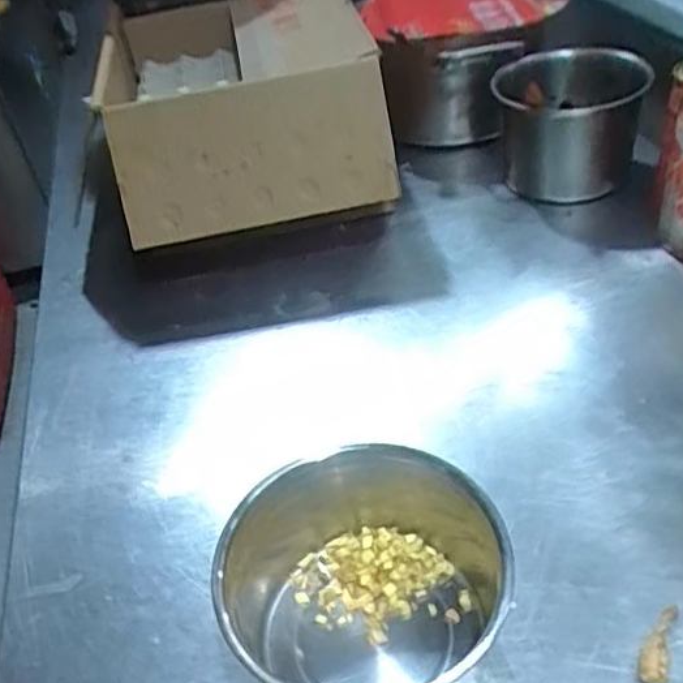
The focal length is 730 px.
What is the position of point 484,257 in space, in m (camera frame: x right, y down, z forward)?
(0.165, -0.097, 0.845)

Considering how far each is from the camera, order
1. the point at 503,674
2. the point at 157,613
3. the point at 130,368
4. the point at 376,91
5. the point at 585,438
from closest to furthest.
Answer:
the point at 503,674
the point at 157,613
the point at 585,438
the point at 130,368
the point at 376,91

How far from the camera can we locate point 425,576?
1.715 ft

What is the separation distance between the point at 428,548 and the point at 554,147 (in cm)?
57.6

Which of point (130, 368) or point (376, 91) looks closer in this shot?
point (130, 368)

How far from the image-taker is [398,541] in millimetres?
534

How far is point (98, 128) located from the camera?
1123 mm

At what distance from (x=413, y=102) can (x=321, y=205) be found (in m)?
0.326

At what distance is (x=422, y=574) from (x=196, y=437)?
25.0cm

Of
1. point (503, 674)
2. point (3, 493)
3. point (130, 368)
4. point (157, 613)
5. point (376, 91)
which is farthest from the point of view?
point (3, 493)

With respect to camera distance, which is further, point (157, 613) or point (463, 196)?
point (463, 196)

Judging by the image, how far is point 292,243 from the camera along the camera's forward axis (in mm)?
862

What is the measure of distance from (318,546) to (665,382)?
0.353m

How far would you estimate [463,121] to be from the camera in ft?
3.589

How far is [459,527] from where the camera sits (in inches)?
21.39

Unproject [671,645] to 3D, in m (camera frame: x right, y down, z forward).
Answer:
(0.213, 0.196, 0.467)

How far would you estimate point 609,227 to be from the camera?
2.824 ft

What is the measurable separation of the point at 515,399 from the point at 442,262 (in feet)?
0.761

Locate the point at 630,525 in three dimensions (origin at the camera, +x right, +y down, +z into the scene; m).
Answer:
(0.217, 0.138, 0.545)

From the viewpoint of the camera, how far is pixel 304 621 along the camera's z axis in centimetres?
50.5

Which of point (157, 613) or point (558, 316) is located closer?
point (157, 613)

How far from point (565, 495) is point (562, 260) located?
340mm

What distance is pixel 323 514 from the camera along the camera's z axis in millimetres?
551
